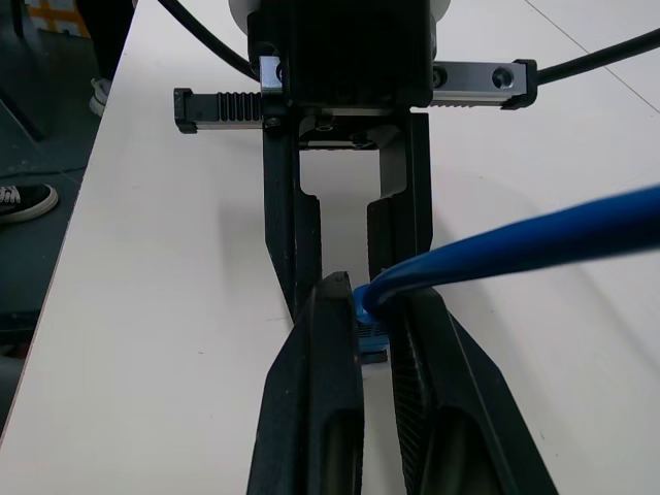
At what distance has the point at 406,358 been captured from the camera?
0.071m

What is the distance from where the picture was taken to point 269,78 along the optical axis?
105 millimetres

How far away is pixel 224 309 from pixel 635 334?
174 mm

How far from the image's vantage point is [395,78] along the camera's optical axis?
3.99 inches

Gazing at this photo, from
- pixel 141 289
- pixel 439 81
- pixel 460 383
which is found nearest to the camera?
pixel 460 383

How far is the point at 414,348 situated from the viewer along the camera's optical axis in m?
0.068

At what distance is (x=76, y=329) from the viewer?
0.479 feet

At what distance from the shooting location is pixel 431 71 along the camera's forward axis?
0.103 m

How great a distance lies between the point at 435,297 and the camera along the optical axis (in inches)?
3.03

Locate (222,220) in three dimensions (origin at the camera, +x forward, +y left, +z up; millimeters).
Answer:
(180, 45, 13)

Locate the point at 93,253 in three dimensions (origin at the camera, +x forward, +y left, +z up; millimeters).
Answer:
(164, 94, -1)

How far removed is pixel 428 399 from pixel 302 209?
0.212 feet

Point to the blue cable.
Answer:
(536, 235)

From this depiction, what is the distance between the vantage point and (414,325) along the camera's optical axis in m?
0.071

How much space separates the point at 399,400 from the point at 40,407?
4.82 inches

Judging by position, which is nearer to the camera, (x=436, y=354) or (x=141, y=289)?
(x=436, y=354)

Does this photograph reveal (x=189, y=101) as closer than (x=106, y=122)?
Yes

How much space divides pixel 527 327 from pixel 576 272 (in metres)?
0.044
